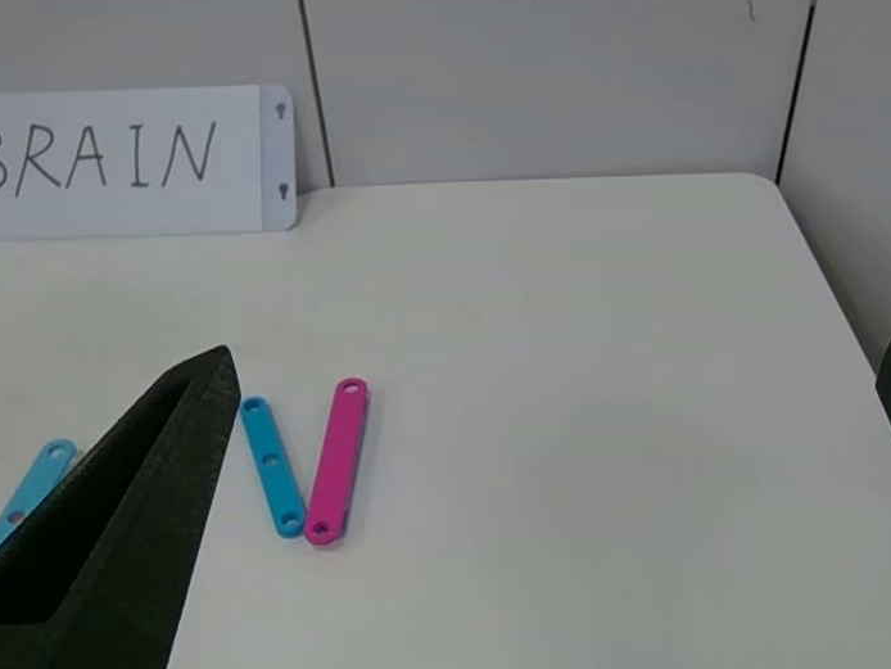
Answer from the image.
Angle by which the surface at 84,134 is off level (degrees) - 55 deg
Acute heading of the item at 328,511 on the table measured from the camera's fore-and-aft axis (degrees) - 7 deg
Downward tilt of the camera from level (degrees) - 37 deg
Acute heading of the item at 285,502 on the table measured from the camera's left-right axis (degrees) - 69 deg
